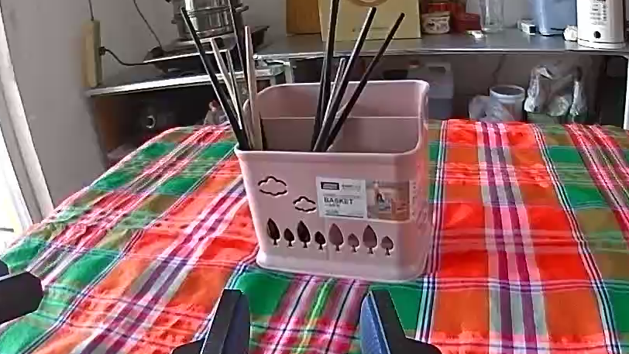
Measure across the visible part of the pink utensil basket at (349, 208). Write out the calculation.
Physical size ≈ 14.5 cm
Opposite edges: (245, 184), (427, 180)
Apparent size = sqrt((427 - 245)^2 + (184 - 180)^2) = 182 px
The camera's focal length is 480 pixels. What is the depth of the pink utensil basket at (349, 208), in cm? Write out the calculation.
Distance from the camera = focal length * physical size / apparent size = 480 * 14.5 / 182 = 38.2 cm
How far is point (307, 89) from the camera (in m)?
0.43
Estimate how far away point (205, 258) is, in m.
0.43
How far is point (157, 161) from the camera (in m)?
0.69
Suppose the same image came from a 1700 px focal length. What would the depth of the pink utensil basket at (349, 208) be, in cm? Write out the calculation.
Distance from the camera = focal length * physical size / apparent size = 1700 * 14.5 / 182 = 135.4 cm
